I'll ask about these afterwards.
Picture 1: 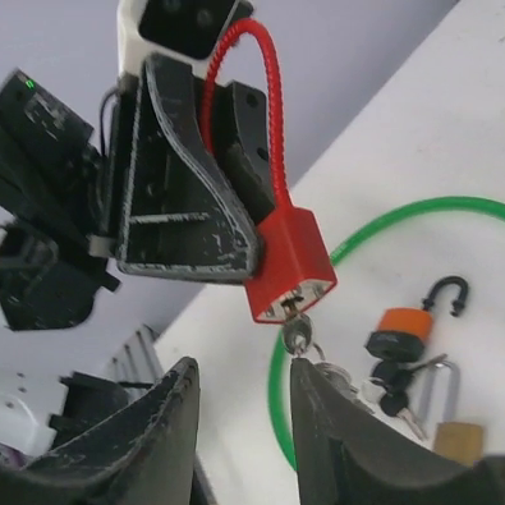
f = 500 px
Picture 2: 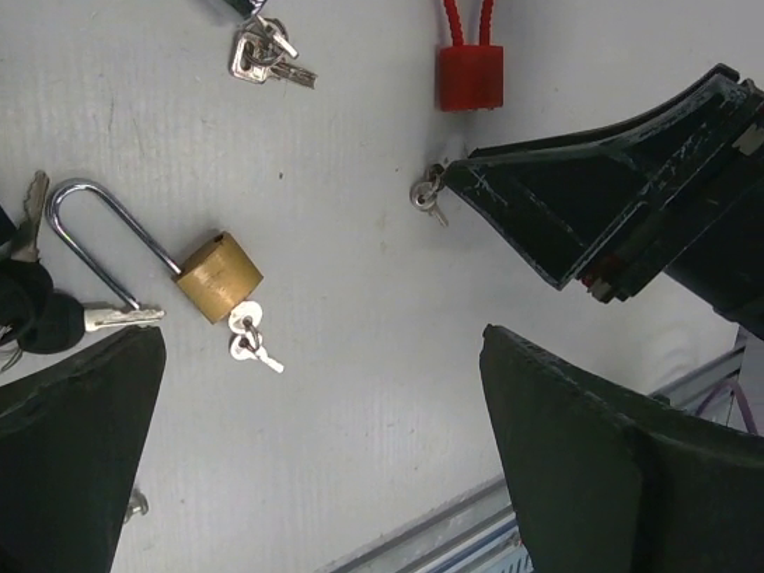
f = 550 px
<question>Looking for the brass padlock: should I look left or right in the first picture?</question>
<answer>Right.</answer>
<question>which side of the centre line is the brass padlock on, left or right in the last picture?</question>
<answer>Left.</answer>
